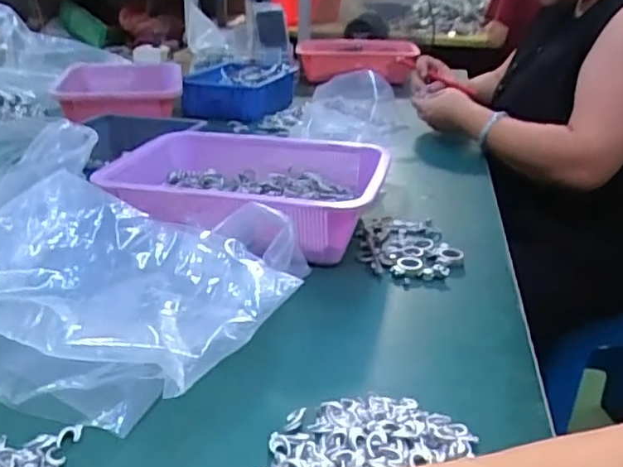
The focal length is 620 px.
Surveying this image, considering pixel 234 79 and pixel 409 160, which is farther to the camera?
pixel 234 79

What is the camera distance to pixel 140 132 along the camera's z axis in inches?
36.44

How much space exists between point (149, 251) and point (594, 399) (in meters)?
1.274

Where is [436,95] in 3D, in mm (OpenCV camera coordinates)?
(196, -218, 990)

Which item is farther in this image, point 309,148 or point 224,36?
point 224,36

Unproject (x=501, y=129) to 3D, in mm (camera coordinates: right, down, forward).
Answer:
(275, -151, 912)

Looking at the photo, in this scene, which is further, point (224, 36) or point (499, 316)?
point (224, 36)

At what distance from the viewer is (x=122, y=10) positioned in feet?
8.430

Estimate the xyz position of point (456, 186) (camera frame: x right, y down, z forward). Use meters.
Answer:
(0.195, -0.063, 0.843)

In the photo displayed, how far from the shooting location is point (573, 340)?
102.7 cm

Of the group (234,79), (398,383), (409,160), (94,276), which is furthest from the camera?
(234,79)

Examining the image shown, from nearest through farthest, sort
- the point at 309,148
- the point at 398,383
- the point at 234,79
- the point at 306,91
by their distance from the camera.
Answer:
the point at 398,383 < the point at 309,148 < the point at 234,79 < the point at 306,91

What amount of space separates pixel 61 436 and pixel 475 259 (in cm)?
42.7

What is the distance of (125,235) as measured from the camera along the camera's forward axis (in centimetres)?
56.9

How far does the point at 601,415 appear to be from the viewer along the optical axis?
1.466 metres

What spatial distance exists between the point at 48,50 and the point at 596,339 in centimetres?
122.3

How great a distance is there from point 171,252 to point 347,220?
0.174m

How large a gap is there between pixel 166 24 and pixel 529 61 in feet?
6.604

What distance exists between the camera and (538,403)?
45.0cm

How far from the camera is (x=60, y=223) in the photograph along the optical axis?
0.555m

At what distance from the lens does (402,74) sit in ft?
4.309

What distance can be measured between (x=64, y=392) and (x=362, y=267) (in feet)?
1.025

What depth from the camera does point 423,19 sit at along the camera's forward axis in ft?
6.359
